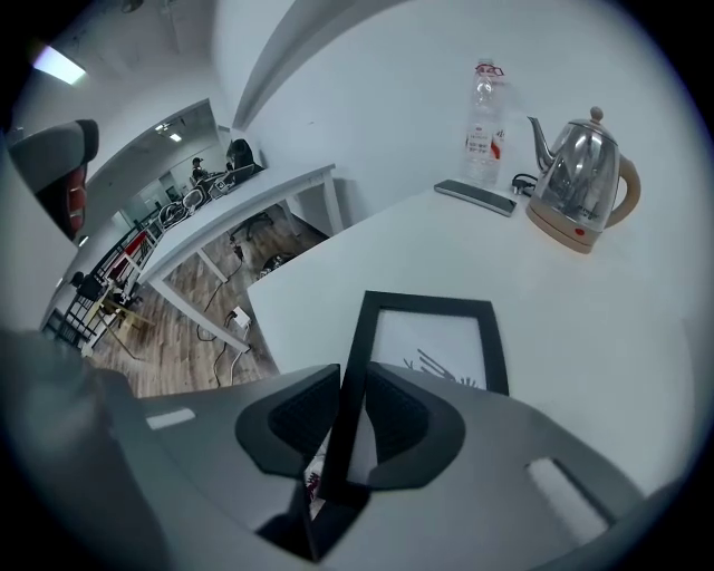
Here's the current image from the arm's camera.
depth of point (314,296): 17.8 cm
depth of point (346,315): 15.8 cm
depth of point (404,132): 46.4 cm
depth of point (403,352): 12.4 cm
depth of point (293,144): 108.5 cm
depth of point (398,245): 21.5 cm
